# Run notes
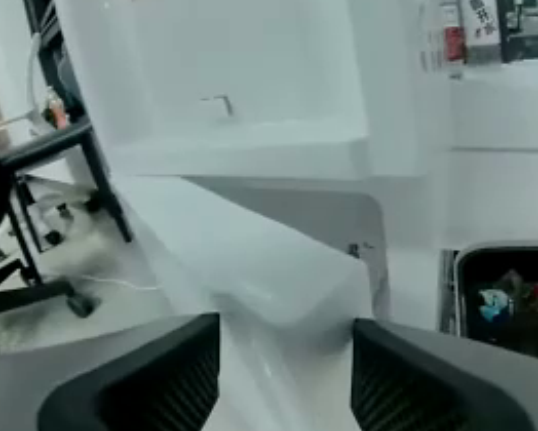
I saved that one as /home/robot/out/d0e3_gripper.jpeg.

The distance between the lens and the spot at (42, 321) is 0.783 m.
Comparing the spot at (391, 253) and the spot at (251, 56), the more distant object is the spot at (391, 253).
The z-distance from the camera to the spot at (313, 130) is 0.166 m.
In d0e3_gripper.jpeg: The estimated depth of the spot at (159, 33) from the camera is 0.211 m.
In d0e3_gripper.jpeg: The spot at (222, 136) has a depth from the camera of 0.212 m.
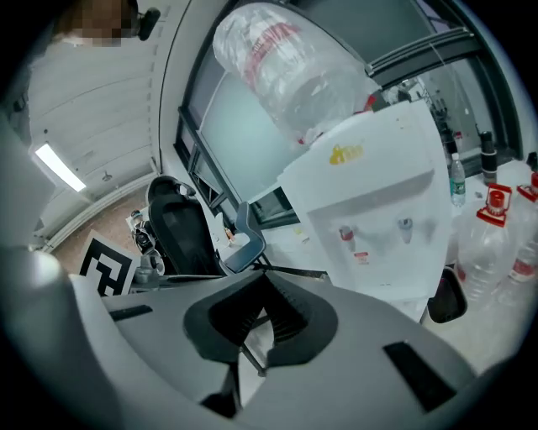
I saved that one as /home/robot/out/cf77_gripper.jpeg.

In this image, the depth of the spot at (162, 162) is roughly 2.479 m.
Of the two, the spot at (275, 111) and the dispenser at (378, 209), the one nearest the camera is the dispenser at (378, 209).
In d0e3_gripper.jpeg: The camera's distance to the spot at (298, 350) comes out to 0.097 m.
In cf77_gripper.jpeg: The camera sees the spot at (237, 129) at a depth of 1.161 m.
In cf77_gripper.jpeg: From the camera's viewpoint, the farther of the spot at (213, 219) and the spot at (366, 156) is the spot at (213, 219).
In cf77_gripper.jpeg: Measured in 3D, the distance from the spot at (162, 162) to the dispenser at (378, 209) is 3.767 m.
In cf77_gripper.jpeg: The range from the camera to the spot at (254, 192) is 1.508 m.
